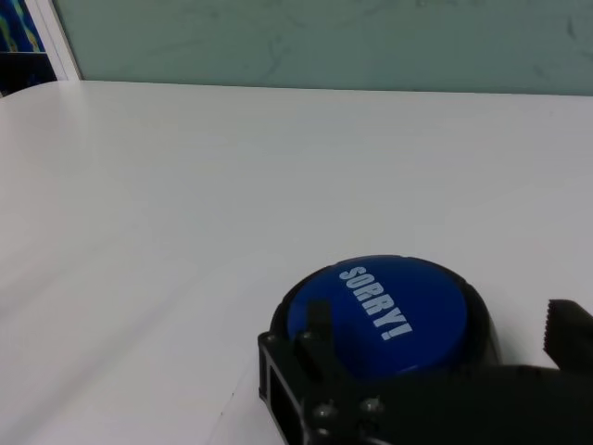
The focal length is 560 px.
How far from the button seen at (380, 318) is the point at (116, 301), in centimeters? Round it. 15
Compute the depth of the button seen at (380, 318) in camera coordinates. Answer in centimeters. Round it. 18
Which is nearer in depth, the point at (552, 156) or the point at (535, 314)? point at (535, 314)
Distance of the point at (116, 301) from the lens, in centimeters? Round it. 28
